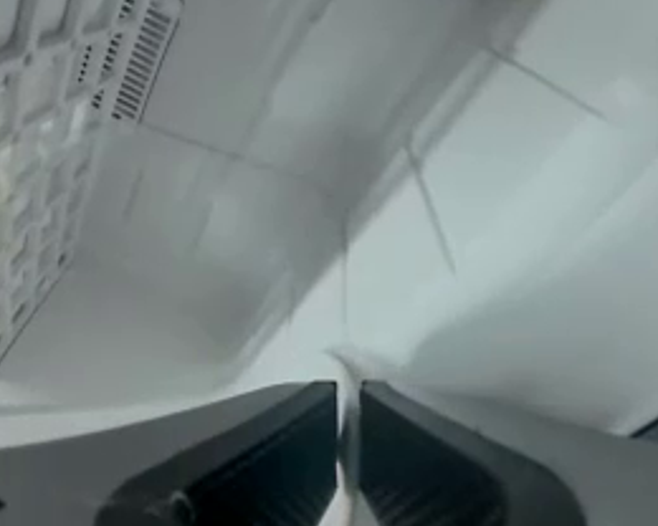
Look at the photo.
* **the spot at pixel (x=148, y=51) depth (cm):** 20.6
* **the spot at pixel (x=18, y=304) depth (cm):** 21.7
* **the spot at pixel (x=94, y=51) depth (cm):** 15.2
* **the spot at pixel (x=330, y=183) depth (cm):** 25.9
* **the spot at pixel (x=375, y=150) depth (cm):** 23.6
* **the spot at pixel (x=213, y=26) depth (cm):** 19.7
